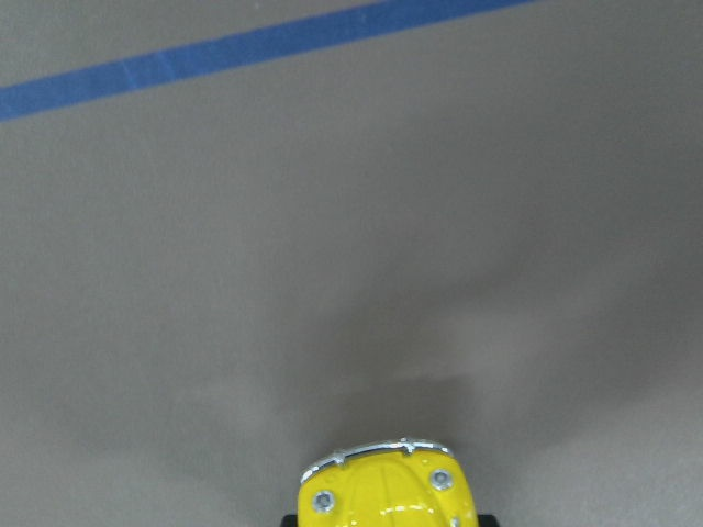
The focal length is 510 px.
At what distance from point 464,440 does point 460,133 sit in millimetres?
97

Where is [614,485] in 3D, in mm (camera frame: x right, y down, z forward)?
(84, 71, 163)

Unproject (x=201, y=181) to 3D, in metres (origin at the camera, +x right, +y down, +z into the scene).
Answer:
(-0.047, -0.026, 0.159)

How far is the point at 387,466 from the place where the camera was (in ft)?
0.458

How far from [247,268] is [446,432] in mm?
82

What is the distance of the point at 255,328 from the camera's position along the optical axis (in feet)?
0.527

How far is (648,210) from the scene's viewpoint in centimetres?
16.1

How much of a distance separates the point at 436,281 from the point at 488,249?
0.063 ft

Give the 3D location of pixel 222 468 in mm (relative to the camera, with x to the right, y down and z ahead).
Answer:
(-41, 64, 161)

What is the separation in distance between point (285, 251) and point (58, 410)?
0.286 ft

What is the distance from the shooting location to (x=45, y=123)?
15.8cm

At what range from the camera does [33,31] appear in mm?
157

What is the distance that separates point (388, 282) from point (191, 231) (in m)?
0.064

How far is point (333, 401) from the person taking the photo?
0.529 feet

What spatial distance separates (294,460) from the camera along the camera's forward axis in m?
0.162

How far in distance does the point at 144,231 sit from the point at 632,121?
157mm

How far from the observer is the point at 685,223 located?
162mm

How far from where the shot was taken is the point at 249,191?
159 mm
